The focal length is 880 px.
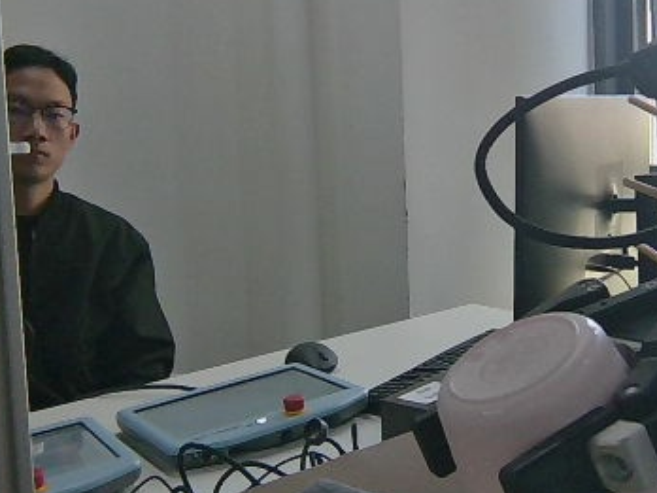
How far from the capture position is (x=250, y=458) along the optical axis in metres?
1.124

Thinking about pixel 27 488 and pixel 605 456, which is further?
pixel 27 488

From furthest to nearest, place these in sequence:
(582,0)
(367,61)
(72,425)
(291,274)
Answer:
1. (582,0)
2. (291,274)
3. (367,61)
4. (72,425)

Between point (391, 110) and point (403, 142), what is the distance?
0.097 meters

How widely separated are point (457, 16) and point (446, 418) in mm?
2339

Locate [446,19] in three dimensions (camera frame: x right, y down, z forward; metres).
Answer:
(0.338, -0.653, 2.480)

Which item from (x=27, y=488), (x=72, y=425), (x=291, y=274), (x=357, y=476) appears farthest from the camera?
(x=291, y=274)

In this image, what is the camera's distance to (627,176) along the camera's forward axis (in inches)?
50.52

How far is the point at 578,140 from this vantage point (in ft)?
3.723

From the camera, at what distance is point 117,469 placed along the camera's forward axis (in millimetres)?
1048

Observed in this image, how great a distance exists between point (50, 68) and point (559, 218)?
3.360 ft

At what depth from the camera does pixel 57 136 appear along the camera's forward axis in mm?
1658

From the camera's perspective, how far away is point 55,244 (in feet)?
5.501

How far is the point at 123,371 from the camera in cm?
172.9

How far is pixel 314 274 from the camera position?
8.704ft

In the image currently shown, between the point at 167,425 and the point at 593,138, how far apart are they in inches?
27.02

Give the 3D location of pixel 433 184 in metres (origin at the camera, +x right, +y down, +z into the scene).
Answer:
(0.298, -0.177, 2.482)

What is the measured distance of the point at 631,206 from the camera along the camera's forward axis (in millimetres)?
1212

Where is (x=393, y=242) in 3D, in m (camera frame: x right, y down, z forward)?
(0.182, -0.011, 2.449)

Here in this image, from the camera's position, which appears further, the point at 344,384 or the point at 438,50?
the point at 438,50

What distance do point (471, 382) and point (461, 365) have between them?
0.054 feet

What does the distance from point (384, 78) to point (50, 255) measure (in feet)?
3.631

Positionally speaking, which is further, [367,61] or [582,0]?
[582,0]
